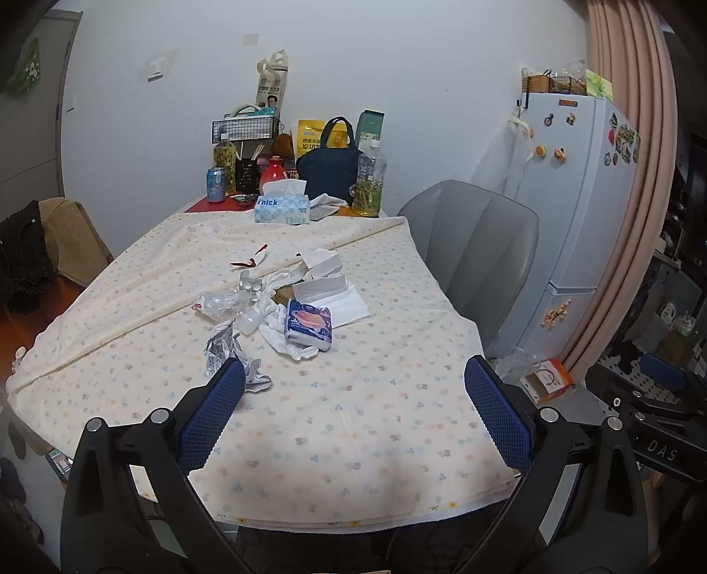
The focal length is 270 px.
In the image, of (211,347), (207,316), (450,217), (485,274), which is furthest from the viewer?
(450,217)

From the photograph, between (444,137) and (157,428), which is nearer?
(157,428)

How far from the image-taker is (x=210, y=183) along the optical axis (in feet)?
2.458

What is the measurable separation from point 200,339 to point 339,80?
1.112 m

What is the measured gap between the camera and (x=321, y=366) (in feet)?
0.979

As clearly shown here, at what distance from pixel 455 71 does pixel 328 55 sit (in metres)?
0.581

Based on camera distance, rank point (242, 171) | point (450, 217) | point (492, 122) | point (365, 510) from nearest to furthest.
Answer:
point (365, 510), point (450, 217), point (242, 171), point (492, 122)

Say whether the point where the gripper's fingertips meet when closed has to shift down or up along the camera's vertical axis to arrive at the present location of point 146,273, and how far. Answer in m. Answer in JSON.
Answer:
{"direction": "up", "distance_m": 0.052}

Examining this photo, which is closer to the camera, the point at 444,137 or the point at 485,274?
the point at 485,274

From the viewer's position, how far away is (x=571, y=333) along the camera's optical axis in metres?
1.127

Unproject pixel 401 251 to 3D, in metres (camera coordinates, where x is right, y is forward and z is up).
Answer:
(0.109, 0.611, 0.073)

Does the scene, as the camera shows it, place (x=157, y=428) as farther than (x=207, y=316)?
No

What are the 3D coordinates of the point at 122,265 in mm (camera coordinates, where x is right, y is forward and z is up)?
(-471, 404, 36)

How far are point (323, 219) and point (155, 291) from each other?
1.514ft

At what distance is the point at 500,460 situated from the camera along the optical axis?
0.664 feet

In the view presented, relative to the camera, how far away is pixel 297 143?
0.896m

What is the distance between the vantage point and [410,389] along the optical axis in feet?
0.926

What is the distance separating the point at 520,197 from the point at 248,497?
4.657 feet

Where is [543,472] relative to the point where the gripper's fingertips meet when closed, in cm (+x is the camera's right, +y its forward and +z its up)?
(4.6, -9.0, -1.1)

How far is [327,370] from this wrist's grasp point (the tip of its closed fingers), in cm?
17.8

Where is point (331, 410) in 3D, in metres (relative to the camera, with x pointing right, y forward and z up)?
(-0.021, 0.246, -0.125)

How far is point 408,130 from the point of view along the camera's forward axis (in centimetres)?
105.7

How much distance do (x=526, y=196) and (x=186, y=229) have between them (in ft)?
4.380

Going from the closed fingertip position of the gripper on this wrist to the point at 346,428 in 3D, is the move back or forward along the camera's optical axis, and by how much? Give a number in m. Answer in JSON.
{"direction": "forward", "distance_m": 0.101}

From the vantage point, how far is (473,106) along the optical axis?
3.280 ft

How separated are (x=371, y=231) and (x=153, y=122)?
3.886 ft

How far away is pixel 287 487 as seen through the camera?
0.172 m
